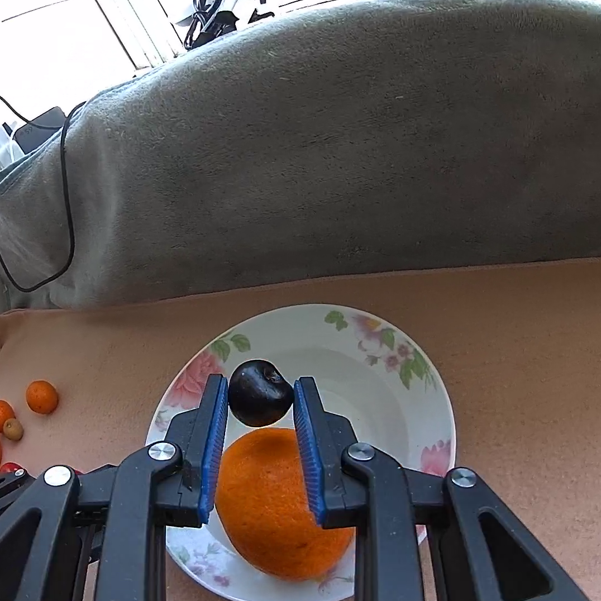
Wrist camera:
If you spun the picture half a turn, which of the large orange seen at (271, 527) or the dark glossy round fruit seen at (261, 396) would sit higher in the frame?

the large orange

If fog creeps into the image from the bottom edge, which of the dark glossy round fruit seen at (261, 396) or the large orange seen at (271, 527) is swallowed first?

the large orange

